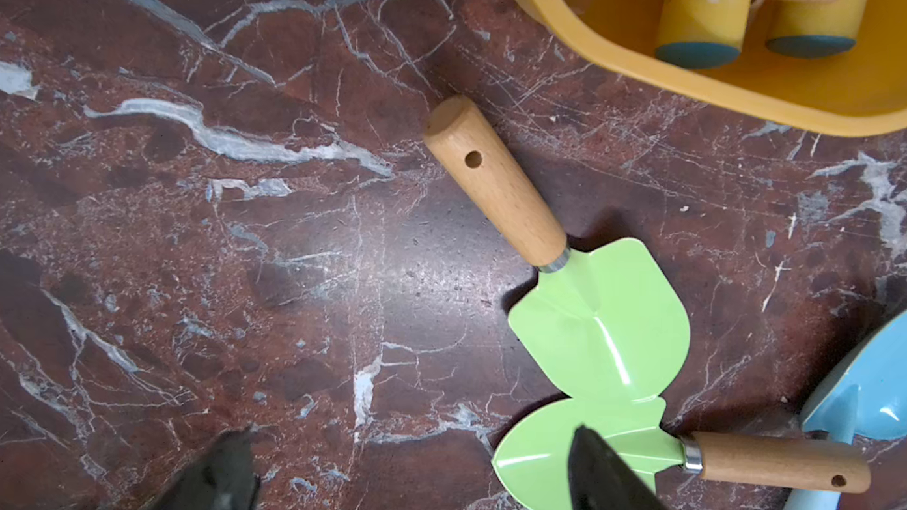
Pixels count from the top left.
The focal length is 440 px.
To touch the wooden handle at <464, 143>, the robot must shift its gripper 20 mm right, 37 mm up and 84 mm forward.
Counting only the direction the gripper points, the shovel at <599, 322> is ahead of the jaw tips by 105 mm.
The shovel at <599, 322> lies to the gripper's right.
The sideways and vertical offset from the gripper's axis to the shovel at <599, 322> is 94 mm right and 57 mm down.
